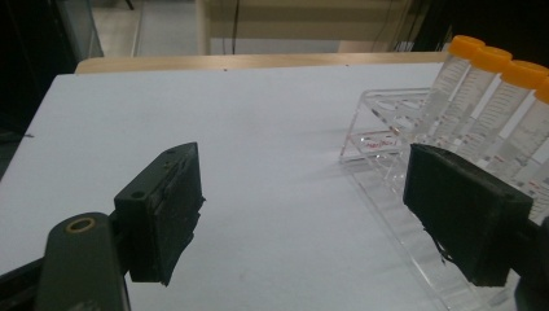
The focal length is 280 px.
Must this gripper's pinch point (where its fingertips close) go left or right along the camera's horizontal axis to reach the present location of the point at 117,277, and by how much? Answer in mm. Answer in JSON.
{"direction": "left", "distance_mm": 37}

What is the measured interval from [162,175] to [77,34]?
1.559 m

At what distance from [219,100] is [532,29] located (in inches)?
53.10

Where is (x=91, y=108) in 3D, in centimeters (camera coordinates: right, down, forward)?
(-19.0, -4.9, 29.0)

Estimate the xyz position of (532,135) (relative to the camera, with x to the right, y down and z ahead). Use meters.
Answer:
(0.152, -0.012, 0.163)

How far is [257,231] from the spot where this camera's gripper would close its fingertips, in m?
0.104

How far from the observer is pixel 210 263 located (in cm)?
17.6

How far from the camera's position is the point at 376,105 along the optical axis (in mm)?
216

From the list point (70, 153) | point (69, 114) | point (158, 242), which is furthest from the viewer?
point (69, 114)

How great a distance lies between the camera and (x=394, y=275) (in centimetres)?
18.4

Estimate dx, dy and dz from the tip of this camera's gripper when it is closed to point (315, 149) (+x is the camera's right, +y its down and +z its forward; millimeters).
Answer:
(31, -8, 167)

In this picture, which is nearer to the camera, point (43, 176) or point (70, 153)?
point (43, 176)

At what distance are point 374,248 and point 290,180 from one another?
8.4cm

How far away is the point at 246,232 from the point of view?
197 millimetres

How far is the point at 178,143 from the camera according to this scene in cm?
26.3

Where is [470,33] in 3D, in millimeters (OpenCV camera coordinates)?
(929, -579, 1317)

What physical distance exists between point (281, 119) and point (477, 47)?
0.183 meters

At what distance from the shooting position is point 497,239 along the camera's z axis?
0.067 meters

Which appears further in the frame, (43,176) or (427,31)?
(427,31)

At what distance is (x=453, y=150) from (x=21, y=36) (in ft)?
4.388

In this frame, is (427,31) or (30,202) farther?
(427,31)

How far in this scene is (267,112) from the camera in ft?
1.062

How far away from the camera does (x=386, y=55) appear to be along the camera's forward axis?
0.585 metres

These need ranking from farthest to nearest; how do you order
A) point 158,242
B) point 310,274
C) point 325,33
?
1. point 325,33
2. point 310,274
3. point 158,242

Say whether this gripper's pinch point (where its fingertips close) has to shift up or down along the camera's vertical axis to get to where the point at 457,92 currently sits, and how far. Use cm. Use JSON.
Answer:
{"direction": "up", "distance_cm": 4.8}

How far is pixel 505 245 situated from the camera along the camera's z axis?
67 millimetres

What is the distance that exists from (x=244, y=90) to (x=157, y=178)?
0.978 feet
